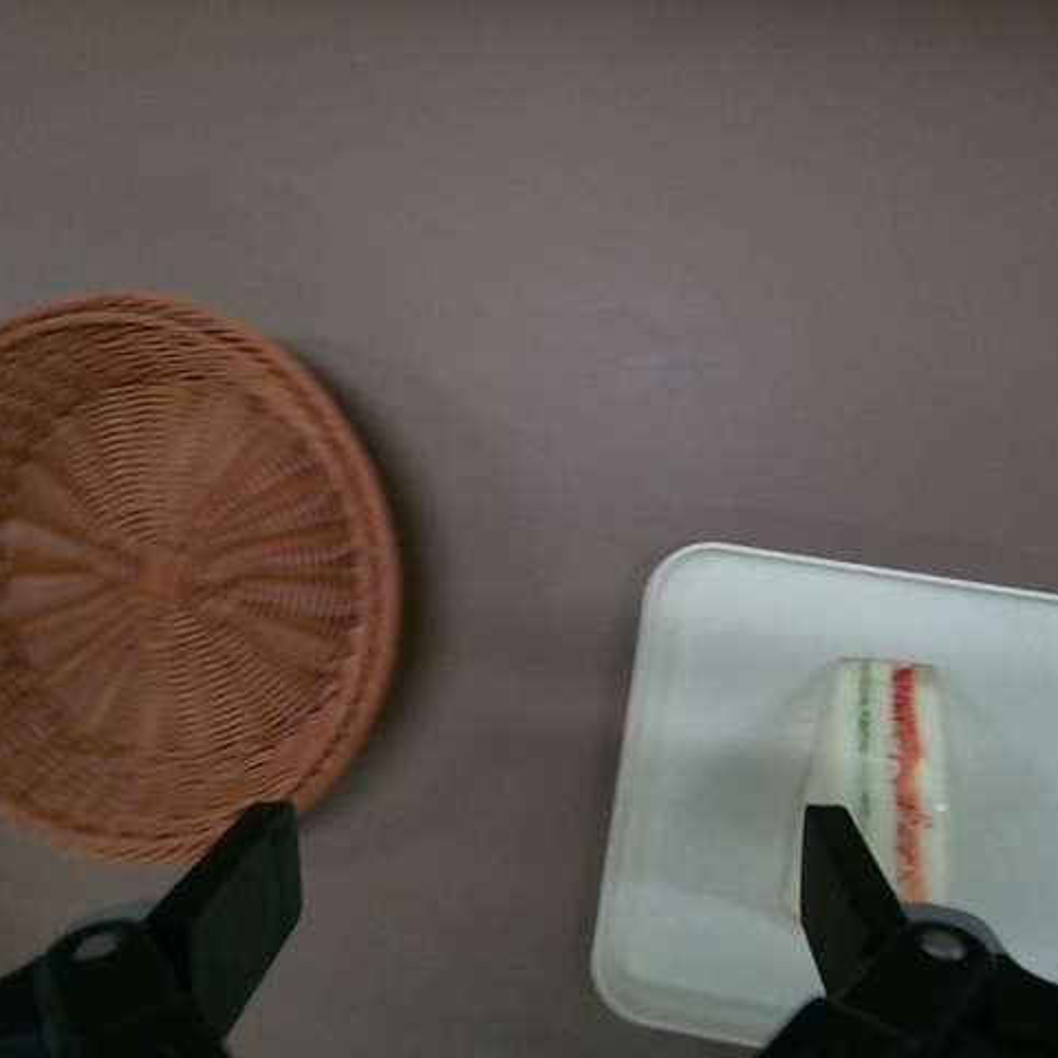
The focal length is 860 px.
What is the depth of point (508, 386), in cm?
45.6
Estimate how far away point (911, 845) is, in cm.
38.6
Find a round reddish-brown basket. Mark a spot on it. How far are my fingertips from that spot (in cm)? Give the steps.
Where the fingertips would meet: at (557, 814), depth ≈ 16.3 cm
Round reddish-brown basket: at (157, 556), depth ≈ 46.9 cm
Ahead = object depth - fingertip depth = 46.9 - 16.3 = 30.6 cm
Right of the fingertips ≈ -24.3 cm
Down from the fingertips ≈ -4.4 cm
Straight-line distance = √(ahead² + right² + down²) = √(30.6² + (-24.3)² + (-4.4)²) = 39.3 cm
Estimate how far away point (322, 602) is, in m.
0.46
